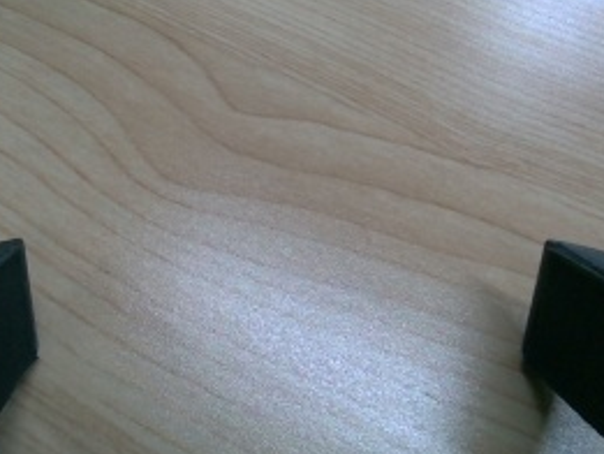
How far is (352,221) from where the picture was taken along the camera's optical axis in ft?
0.364

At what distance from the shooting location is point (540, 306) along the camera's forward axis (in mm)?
86

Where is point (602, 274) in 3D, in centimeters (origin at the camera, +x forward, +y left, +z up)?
(7.6, -4.2, -0.7)

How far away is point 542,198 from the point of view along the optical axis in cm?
11.9

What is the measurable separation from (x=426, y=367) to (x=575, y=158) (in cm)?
6.3

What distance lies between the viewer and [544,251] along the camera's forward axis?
85 millimetres

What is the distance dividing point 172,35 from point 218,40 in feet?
0.041

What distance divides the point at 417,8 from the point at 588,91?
0.157ft

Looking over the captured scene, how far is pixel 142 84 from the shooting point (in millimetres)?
121

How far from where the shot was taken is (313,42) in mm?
133

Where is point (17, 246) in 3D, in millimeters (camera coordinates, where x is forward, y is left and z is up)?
(75, 45, -3)

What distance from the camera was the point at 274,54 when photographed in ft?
0.426

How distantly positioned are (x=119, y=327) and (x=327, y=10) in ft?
0.328

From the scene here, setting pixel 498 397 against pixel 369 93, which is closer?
pixel 498 397

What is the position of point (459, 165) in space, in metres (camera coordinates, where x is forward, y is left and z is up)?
(0.120, -0.035, 0.014)

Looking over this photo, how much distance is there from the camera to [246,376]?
9.4 centimetres

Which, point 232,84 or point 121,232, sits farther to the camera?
point 232,84

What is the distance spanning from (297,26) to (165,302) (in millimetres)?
82

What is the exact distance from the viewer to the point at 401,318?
0.336 ft

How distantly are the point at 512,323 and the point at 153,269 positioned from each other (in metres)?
0.072

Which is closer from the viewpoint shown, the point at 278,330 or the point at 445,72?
the point at 278,330
